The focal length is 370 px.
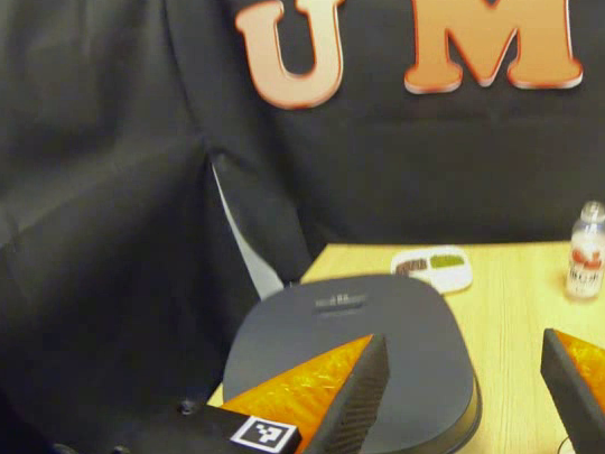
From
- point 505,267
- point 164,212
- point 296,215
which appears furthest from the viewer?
point 296,215

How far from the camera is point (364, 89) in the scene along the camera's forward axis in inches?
27.95

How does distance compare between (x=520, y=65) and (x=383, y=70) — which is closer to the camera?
(x=520, y=65)

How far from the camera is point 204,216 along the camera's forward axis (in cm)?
109.0

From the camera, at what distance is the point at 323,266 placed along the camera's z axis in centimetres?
85.7

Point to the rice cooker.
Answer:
(413, 362)

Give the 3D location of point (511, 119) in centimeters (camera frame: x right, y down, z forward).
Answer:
(39.4, -23.9, 57.4)

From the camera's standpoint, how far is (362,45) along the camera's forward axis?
25.87 inches

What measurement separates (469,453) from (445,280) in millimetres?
397

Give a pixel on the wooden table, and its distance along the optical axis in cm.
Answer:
(511, 337), 46.2 cm

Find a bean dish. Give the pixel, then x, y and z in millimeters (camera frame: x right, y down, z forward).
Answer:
[433,267], at (264, 99, 700)

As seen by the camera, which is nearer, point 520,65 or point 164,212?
point 520,65

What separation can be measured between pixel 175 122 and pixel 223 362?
87.4cm

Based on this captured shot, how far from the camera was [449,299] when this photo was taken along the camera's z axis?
601mm

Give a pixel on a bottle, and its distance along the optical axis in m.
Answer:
(587, 262), 0.409 m

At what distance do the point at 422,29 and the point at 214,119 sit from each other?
689 mm

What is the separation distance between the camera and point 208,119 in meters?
1.042

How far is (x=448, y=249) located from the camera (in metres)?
0.749

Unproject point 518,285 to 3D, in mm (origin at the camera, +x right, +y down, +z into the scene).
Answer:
(387, 136, 570)

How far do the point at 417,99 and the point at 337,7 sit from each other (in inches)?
11.74

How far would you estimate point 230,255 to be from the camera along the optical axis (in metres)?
1.215
